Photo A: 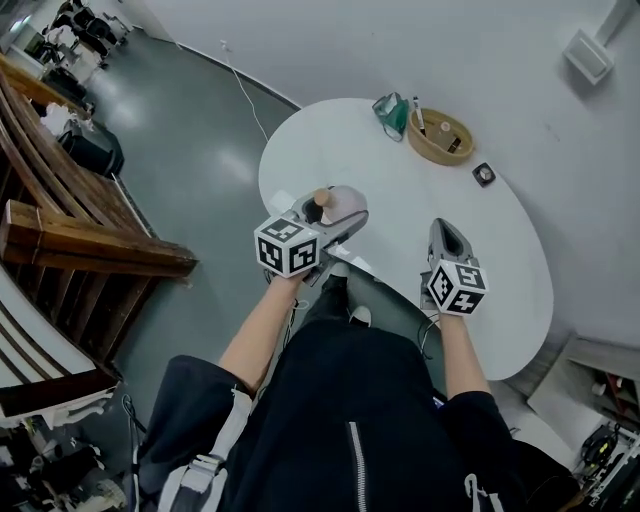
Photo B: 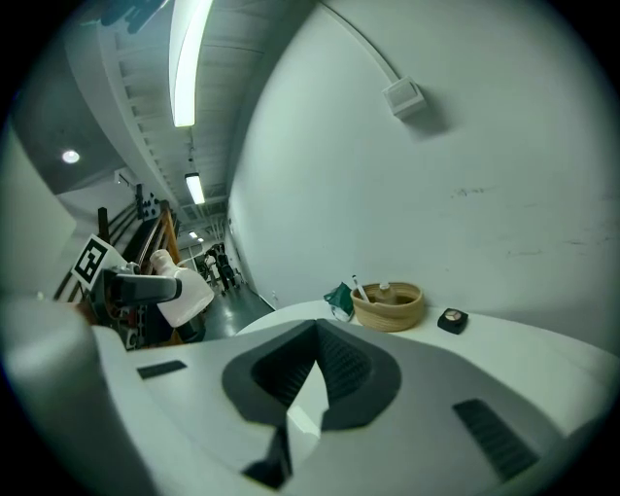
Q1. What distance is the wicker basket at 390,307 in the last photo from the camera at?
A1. 32.8 cm

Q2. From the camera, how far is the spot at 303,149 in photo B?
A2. 61.8 cm

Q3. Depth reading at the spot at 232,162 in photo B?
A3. 187.9 cm

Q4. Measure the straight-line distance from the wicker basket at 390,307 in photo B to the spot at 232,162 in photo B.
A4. 251.0 cm

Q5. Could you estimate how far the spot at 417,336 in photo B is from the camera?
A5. 28.0 cm

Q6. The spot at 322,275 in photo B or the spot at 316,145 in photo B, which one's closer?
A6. The spot at 316,145 in photo B

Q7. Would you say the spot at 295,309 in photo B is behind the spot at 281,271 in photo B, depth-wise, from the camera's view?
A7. No

